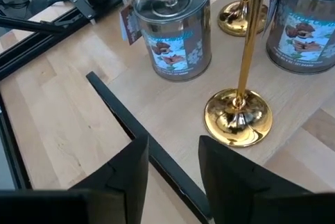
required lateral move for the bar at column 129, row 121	left
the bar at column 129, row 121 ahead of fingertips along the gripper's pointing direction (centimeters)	10.1
